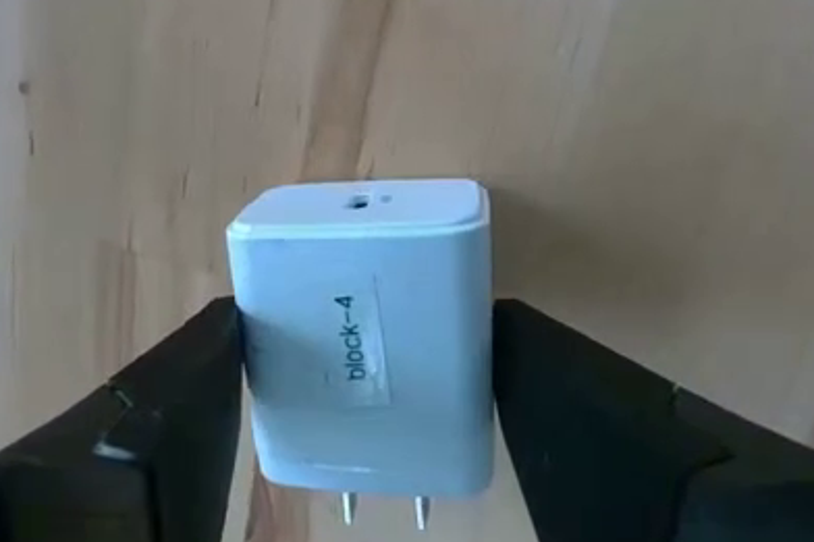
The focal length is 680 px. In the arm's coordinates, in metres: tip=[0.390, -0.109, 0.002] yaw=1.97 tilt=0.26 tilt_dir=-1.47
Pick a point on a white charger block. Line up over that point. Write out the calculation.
White charger block: at (366, 339)
Where the gripper would land: (385, 336)
Error right in the image ~ 0.000 m
Error up in the image ~ 0.006 m
Image right, in the arm's axes = (cos(yaw), sin(yaw)) = (cos(1.97), sin(1.97)) = (-0.389, 0.921)
Image up, in the arm's axes = (-sin(yaw), cos(yaw)) = (-0.921, -0.389)
Move = error right * image right + error up * image up = 0.000 * (-0.389, 0.921) + 0.006 * (-0.921, -0.389) = (-0.006, -0.002) m
Target = tip + move = (0.390, -0.109) + (-0.006, -0.002) = (0.384, -0.111) m
Length of the move = sqrt((-0.006)**2 + (-0.002)**2) = 0.006 m
Lined up already (within 0.02 m)? 0.006 < 0.02, so yes
